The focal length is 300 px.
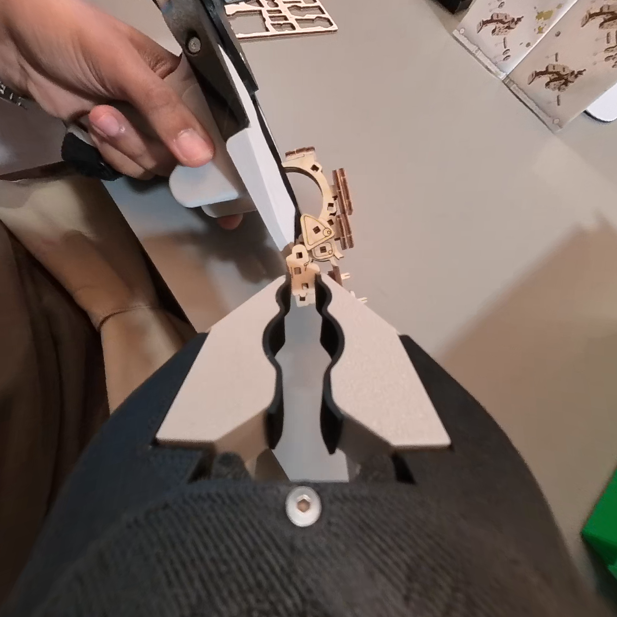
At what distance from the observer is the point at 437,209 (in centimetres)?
26.0

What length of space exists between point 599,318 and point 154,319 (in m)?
0.377

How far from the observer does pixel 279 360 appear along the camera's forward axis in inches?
7.44

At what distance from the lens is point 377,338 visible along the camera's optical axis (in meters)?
0.093

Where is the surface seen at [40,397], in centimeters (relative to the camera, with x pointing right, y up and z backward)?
(-15.6, -5.2, -17.1)

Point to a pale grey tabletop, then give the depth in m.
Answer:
[429, 163], 0.277 m

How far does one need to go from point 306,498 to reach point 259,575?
1.3 cm

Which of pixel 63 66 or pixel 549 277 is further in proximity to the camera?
pixel 549 277

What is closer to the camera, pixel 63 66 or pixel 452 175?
pixel 63 66

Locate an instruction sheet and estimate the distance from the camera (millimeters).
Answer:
[562, 26], 302 millimeters

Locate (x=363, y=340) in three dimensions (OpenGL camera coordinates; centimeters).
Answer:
(1.7, -1.0, -9.2)

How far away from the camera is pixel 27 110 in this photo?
612 mm

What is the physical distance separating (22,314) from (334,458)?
20.4 cm

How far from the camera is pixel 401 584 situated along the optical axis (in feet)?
0.141

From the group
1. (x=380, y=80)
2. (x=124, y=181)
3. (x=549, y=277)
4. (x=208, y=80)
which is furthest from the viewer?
(x=380, y=80)

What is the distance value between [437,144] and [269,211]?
23.0cm

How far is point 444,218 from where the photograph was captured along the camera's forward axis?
10.16 inches

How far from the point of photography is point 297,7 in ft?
1.012

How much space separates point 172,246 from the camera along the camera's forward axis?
0.197 m
